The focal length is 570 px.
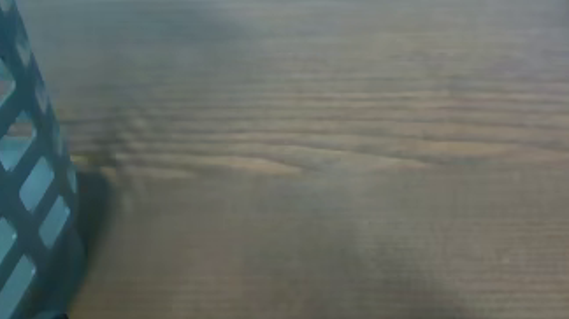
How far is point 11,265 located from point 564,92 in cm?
30.8

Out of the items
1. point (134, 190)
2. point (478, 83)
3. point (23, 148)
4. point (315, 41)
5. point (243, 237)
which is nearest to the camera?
point (23, 148)

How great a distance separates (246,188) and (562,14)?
10.52 inches

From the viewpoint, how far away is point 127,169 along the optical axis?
13.30 inches

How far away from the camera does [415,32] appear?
40.2 cm

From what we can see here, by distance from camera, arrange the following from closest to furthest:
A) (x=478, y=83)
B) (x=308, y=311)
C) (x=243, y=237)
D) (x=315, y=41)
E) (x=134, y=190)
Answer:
(x=308, y=311) < (x=243, y=237) < (x=134, y=190) < (x=478, y=83) < (x=315, y=41)

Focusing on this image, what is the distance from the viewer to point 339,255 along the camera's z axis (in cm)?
27.5

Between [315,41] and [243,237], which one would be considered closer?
[243,237]

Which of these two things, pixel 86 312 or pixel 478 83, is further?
pixel 478 83

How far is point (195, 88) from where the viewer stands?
38.7 cm

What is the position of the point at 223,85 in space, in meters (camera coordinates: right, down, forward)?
(-0.039, -0.050, 0.386)

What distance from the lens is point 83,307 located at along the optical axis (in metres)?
0.28

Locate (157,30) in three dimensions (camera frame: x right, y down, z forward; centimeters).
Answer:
(-9.6, -9.9, 44.5)

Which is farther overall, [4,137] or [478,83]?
[478,83]

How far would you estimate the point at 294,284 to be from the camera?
26.7cm

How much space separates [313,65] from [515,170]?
15.6 centimetres

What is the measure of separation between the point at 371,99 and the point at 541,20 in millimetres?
152

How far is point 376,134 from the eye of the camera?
1.088 feet

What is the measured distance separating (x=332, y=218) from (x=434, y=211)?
2.05 inches

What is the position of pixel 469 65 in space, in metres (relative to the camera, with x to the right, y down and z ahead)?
(0.123, -0.062, 0.367)

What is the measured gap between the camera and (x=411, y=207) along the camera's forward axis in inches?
11.39

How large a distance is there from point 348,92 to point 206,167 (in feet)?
0.34

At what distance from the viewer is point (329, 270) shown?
0.884 feet
